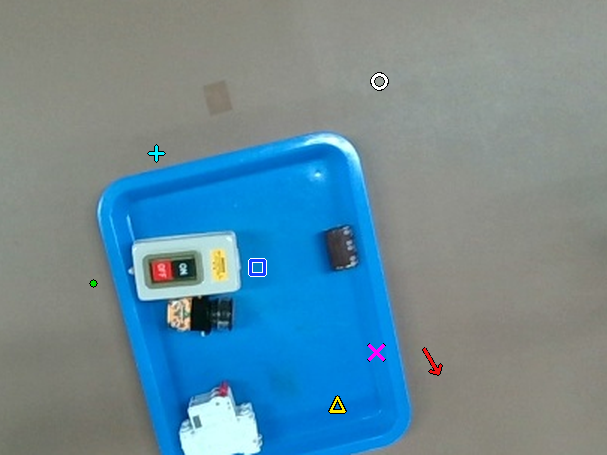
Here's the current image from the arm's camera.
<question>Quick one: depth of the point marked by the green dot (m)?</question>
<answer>0.59 metres</answer>
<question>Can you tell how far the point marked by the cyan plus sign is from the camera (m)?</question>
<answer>0.59 metres</answer>
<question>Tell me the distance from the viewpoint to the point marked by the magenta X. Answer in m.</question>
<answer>0.61 metres</answer>
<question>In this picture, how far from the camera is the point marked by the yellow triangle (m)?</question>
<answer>0.62 metres</answer>
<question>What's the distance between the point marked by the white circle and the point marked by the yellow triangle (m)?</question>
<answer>0.34 metres</answer>
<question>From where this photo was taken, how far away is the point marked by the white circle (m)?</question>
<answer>0.61 metres</answer>
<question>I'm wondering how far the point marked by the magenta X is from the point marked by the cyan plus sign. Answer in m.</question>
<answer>0.31 metres</answer>
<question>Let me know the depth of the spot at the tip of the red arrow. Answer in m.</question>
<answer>0.63 metres</answer>
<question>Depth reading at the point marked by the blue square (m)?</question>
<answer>0.60 metres</answer>
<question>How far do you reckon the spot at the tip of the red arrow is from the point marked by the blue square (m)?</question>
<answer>0.23 metres</answer>
